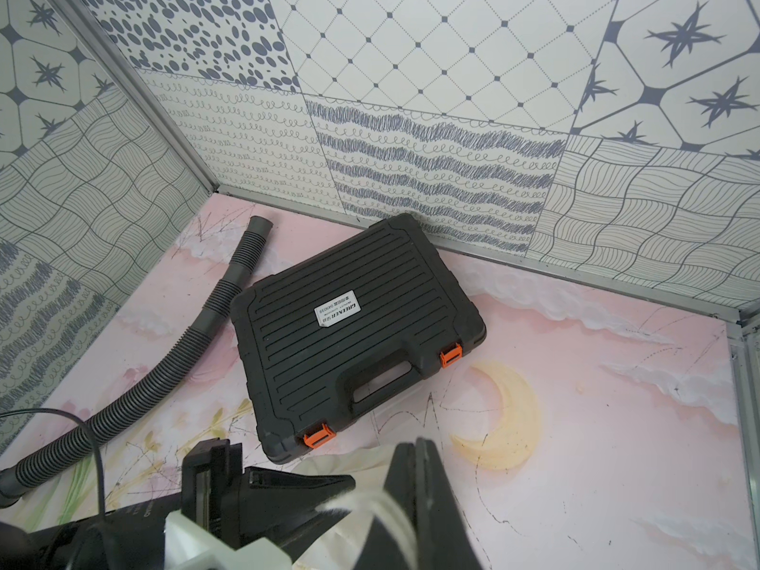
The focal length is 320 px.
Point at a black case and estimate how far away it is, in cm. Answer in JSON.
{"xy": [309, 364], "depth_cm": 49.0}
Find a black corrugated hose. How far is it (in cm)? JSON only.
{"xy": [121, 413], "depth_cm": 51.9}
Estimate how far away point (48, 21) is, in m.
0.518
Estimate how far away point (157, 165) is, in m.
0.723
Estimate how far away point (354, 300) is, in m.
0.539
